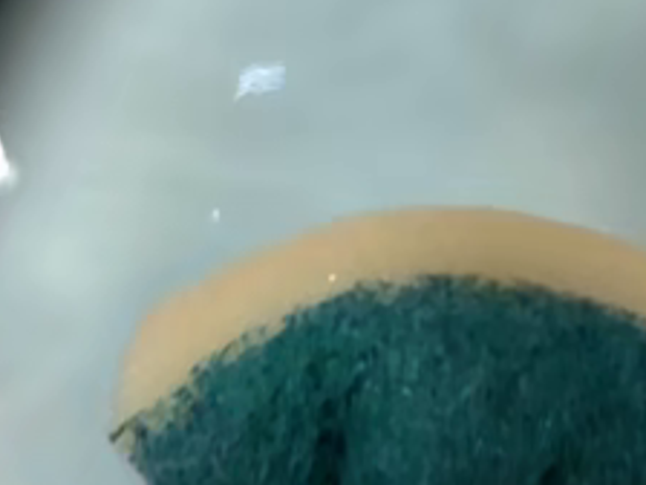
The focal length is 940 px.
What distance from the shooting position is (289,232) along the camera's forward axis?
0.195 metres

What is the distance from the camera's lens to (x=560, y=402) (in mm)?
79

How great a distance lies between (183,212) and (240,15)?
1.62 inches

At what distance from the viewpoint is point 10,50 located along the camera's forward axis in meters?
0.191

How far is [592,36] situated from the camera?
20.0 centimetres

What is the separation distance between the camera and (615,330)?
79 millimetres

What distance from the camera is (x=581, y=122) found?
0.200 meters

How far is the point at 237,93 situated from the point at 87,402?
6.8 cm

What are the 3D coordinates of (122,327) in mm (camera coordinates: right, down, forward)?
(-39, 17, 193)

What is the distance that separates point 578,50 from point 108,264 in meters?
0.108

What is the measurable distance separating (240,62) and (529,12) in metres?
0.062

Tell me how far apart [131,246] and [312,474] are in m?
0.119

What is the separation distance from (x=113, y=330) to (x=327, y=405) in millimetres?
120

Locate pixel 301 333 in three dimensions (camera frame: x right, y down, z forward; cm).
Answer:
(-0.2, 0.8, 7.9)

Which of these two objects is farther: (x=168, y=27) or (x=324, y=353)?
(x=168, y=27)

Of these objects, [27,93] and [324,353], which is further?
[27,93]

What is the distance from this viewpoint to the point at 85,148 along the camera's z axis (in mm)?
193

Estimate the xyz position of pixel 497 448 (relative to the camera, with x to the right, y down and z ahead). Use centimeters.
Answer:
(1.5, 1.8, 7.8)

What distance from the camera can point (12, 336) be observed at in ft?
0.627

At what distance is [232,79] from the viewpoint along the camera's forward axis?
19.5 centimetres
